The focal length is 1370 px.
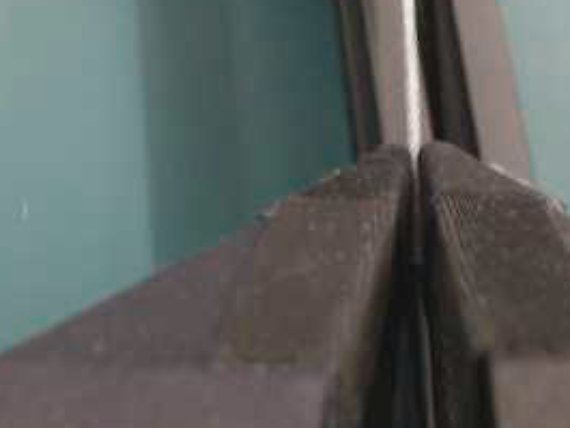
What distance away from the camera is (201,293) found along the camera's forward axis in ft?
0.28

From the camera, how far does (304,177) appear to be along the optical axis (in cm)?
21.4

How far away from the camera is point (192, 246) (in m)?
0.21

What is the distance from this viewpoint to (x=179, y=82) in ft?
0.72

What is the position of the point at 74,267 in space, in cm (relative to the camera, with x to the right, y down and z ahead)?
(-2.2, 0.6, 14.8)

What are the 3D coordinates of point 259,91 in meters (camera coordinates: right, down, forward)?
(-0.004, -0.020, 0.220)

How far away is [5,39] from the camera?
21.8 cm

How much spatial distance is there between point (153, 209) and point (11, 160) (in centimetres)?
2.3

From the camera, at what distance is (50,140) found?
212 millimetres

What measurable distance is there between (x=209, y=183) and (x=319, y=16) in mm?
37

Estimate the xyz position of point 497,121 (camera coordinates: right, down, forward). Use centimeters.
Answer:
(2.8, -1.2, 18.0)

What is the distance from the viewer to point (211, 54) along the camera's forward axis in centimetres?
22.2

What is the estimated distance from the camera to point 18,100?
214 millimetres

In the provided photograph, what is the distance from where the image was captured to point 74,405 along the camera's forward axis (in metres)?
0.07
